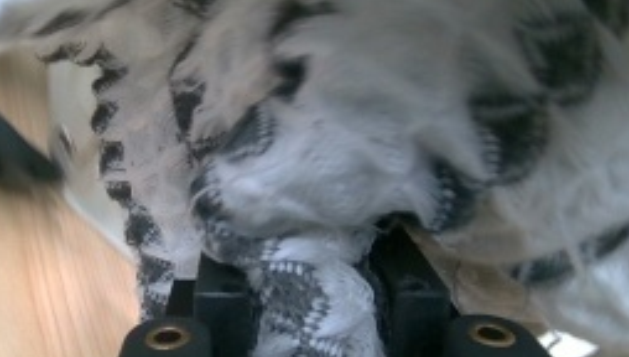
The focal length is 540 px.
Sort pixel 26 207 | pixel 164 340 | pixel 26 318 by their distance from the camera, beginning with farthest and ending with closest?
pixel 26 207
pixel 26 318
pixel 164 340

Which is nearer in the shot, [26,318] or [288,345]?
[288,345]

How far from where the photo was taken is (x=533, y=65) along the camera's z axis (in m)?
0.07

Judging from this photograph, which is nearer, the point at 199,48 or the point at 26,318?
the point at 199,48

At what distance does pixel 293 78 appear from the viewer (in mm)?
72

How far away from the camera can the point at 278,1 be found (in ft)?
0.23

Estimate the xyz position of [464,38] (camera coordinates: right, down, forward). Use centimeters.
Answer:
(1.9, -1.8, 7.2)

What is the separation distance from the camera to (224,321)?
0.07m

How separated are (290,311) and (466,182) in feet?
0.10

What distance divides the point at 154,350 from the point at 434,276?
0.04 m

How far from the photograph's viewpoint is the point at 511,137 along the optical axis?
0.251ft

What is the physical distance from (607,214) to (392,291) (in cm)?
3.3

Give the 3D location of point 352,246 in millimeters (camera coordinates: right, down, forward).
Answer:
(5, 10, 78)

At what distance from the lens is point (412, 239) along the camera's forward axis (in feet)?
0.28

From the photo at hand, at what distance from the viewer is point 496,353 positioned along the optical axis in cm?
6.9

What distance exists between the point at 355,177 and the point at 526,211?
2.6 centimetres

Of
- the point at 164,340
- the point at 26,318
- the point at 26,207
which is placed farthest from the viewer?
the point at 26,207

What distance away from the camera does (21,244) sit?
0.18 m

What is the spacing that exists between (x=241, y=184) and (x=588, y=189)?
0.157ft

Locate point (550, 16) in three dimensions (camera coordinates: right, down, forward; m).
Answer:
(0.029, -0.020, 0.071)

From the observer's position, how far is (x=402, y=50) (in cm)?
7.2
